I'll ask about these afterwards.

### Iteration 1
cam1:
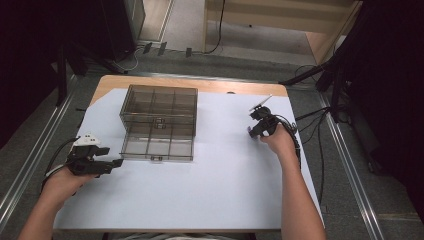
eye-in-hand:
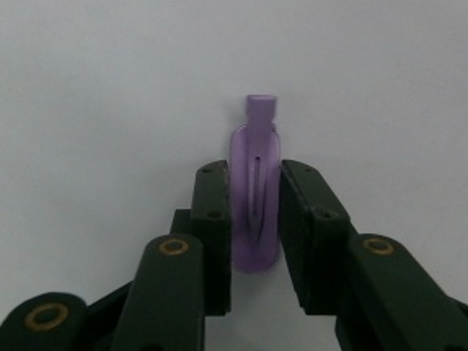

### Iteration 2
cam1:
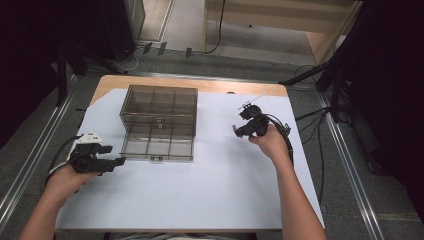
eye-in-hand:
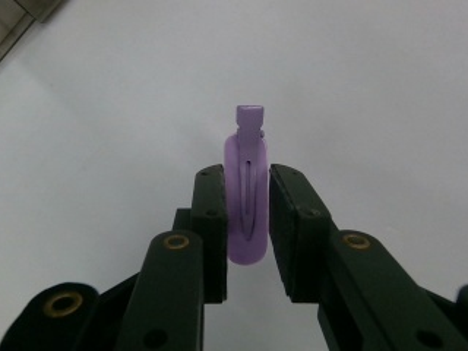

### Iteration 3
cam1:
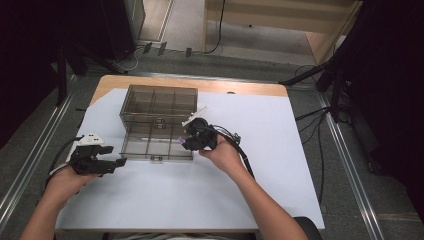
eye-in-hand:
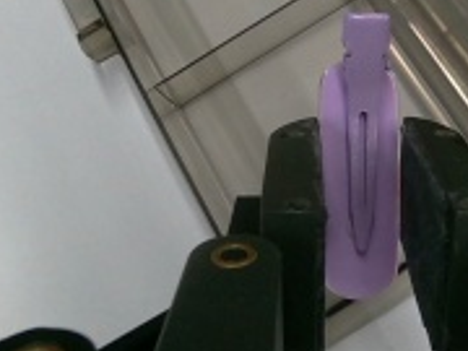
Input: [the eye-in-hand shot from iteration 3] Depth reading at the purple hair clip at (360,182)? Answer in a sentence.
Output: The purple hair clip at (360,182) has a depth from the camera of 9.3 cm.
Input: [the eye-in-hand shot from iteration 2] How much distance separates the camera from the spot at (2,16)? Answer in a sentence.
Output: Relative to the camera, the spot at (2,16) sits at a depth of 16.6 cm.
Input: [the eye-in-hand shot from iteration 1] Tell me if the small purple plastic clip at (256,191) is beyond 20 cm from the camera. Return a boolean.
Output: False
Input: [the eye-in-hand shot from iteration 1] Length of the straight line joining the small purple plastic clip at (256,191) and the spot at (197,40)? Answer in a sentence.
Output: The distance separating the small purple plastic clip at (256,191) and the spot at (197,40) is roughly 5.3 cm.
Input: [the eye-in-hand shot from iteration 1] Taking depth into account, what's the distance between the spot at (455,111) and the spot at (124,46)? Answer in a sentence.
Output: The real-world distance between the spot at (455,111) and the spot at (124,46) is approximately 10.6 cm.
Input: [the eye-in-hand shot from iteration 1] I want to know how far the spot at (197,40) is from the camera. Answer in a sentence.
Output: The camera depth at the spot at (197,40) is 11.0 cm.
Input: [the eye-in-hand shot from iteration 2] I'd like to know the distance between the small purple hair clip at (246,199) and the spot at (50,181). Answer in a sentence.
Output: Measured point to point, the small purple hair clip at (246,199) and the spot at (50,181) are 11.2 cm apart.
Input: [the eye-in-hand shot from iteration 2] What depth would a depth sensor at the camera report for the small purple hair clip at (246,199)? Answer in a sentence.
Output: The distance from the camera to the small purple hair clip at (246,199) is 9.5 cm.
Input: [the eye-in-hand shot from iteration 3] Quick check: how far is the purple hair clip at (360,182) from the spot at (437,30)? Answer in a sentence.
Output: Going straight from the purple hair clip at (360,182) to the spot at (437,30) covers 8.2 cm.
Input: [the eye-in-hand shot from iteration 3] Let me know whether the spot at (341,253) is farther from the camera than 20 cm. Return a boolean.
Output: False
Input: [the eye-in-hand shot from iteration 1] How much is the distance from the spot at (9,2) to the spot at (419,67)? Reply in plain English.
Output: Straight-line distance, the spot at (9,2) to the spot at (419,67): 13.1 cm.
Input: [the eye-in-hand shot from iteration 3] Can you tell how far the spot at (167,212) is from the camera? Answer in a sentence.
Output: Measured from the camera, the spot at (167,212) is 16.4 cm away.
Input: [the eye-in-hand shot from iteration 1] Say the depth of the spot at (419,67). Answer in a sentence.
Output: Relative to the camera, the spot at (419,67) sits at a depth of 11.2 cm.
